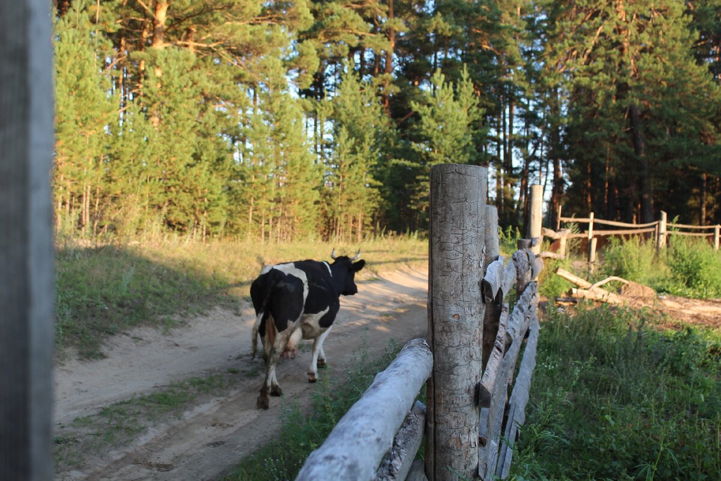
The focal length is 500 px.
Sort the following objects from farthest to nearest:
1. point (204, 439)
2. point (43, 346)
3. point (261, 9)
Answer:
point (261, 9) > point (204, 439) > point (43, 346)

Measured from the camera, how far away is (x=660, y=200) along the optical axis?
31.6 meters

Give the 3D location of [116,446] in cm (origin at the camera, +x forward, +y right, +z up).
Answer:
(422, -205, -173)

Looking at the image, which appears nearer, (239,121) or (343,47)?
(239,121)

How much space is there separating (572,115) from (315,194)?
15173 mm

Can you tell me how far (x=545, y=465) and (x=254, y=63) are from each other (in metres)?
20.9

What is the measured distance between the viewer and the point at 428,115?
27.4m

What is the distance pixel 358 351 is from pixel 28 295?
6.78 m

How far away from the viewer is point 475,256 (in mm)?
2402

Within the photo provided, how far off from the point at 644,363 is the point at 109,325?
272 inches

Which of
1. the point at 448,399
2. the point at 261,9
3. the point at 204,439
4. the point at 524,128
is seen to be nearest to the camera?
the point at 448,399

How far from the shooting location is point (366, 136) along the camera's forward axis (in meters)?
27.4

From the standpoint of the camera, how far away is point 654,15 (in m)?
24.4

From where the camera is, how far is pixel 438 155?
27359 mm

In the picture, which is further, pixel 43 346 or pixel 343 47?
pixel 343 47

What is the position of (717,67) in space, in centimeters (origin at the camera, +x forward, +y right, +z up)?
(2714, 1927, 934)

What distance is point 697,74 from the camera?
74.6 feet

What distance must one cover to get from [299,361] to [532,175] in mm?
31383

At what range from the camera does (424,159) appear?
29234mm

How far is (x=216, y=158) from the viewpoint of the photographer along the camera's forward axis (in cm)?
1952

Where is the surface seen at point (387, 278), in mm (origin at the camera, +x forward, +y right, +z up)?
(14656, 780, -1096)

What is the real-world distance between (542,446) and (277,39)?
19.9 metres
